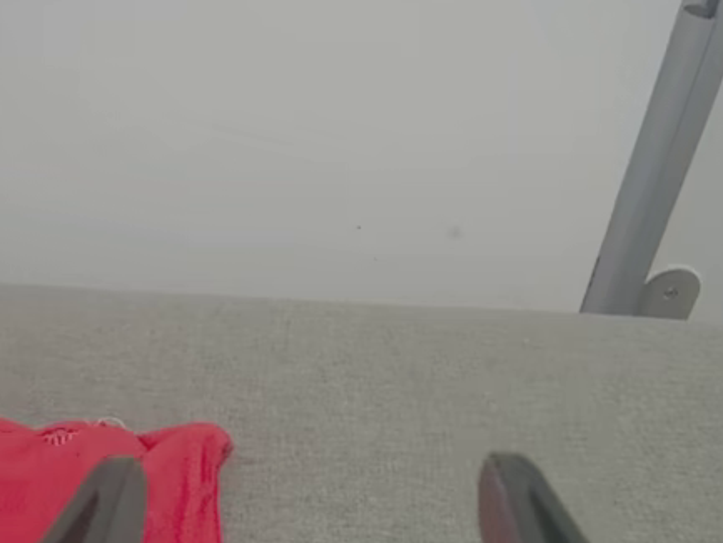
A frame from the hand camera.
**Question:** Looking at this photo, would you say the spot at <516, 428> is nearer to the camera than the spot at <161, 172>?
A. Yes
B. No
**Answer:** A. Yes

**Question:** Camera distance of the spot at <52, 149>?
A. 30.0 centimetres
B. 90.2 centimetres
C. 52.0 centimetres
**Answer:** C. 52.0 centimetres

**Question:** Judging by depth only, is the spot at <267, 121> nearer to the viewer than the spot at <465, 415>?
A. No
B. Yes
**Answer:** A. No

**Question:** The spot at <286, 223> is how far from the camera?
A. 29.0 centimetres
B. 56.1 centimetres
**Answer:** B. 56.1 centimetres

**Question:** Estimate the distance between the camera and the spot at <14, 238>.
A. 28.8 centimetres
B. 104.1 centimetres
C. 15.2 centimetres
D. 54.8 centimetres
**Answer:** D. 54.8 centimetres

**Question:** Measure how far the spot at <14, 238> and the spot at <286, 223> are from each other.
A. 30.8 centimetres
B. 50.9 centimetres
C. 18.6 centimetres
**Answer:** C. 18.6 centimetres

